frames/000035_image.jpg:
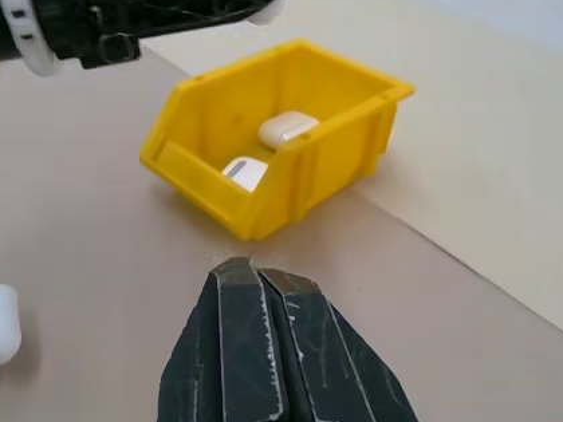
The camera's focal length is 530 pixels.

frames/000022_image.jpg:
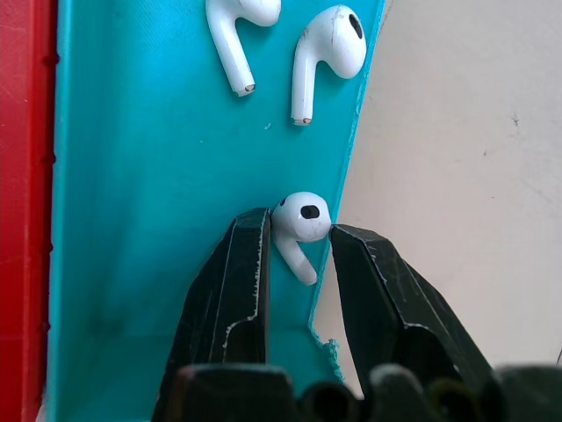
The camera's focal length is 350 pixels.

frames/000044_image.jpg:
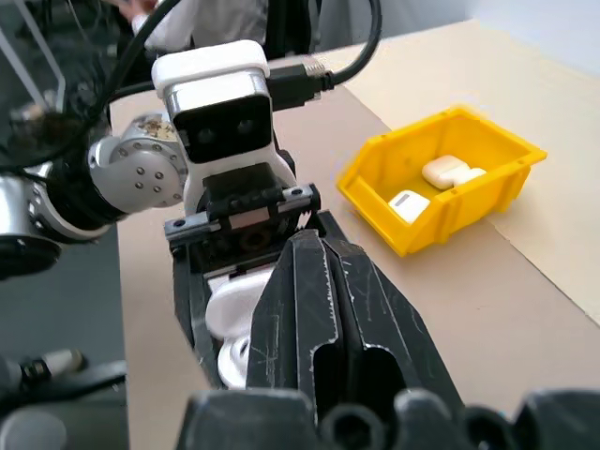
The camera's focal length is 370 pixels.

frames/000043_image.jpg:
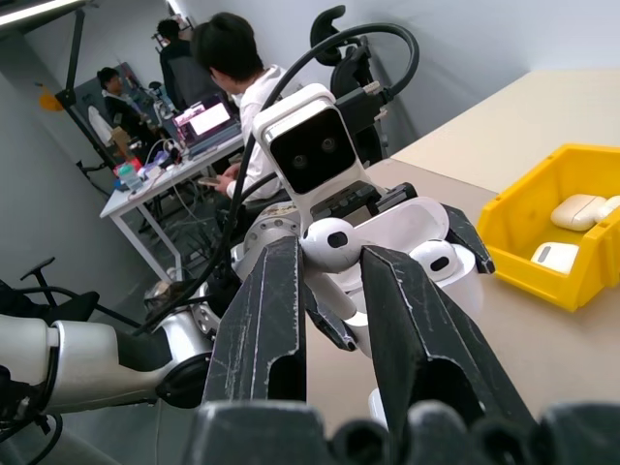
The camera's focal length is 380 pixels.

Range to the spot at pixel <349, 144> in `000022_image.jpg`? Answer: Approximately 11 centimetres.
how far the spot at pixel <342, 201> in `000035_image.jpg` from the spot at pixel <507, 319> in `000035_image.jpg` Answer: It comes to 13 centimetres.
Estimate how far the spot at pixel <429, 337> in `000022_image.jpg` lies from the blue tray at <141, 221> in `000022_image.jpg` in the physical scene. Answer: Roughly 8 centimetres in a straight line.
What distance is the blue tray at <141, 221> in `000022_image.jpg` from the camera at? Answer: About 10 centimetres.
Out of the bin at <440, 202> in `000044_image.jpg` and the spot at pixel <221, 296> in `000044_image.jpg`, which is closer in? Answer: It looks like the spot at pixel <221, 296> in `000044_image.jpg` is nearer.
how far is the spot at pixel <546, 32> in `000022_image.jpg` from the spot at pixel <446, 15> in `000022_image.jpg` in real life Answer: Close to 5 centimetres.
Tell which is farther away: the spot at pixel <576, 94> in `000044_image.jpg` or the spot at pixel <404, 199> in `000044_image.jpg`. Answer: The spot at pixel <576, 94> in `000044_image.jpg` is further.
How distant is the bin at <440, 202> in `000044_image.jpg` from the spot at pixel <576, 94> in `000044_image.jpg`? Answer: Looks like 45 centimetres.
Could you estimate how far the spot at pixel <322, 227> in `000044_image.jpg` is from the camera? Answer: That's 18 centimetres.
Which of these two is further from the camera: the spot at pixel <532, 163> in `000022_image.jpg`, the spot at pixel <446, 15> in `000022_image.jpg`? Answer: The spot at pixel <532, 163> in `000022_image.jpg`.
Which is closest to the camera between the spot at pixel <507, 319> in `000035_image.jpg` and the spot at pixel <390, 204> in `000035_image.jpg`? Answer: The spot at pixel <507, 319> in `000035_image.jpg` is the nearer one.
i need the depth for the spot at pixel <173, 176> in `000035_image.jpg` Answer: Roughly 36 centimetres from the viewpoint.
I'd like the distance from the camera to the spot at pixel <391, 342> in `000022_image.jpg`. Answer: The spot at pixel <391, 342> in `000022_image.jpg` sits about 6 centimetres away.
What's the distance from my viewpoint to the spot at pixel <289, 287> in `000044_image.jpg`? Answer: Looks like 7 centimetres.
